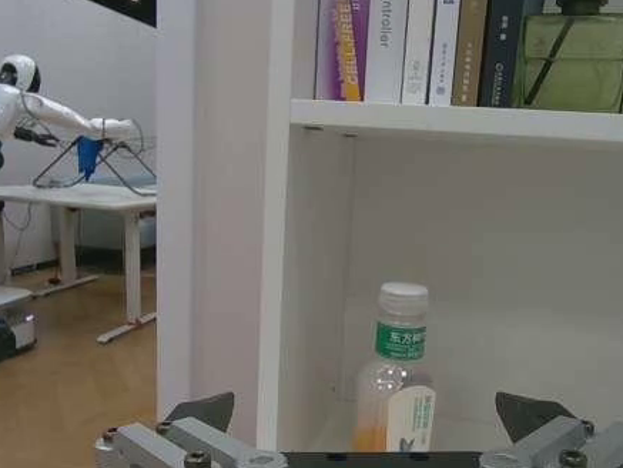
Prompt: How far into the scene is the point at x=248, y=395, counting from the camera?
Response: Around 75.5 cm

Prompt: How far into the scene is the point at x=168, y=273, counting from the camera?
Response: Around 75.7 cm

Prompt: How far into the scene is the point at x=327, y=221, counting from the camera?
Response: Around 56.3 cm

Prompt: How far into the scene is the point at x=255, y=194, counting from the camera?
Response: Around 71.6 cm

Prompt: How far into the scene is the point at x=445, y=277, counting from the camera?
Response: Around 64.7 cm

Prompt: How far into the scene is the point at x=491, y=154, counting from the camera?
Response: Around 61.7 cm

